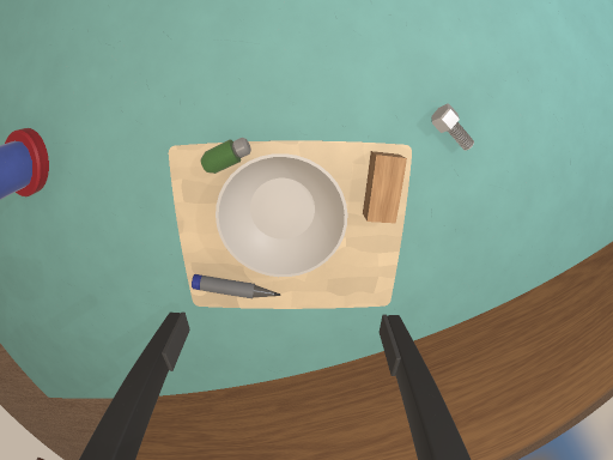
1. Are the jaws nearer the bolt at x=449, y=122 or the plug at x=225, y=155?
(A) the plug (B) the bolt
A
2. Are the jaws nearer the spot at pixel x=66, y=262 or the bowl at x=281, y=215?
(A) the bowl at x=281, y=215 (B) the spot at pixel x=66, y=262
A
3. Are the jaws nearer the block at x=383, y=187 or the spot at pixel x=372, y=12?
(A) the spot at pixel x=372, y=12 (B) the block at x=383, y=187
B
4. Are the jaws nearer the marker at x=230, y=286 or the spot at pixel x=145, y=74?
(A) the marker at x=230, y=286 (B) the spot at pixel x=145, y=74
A
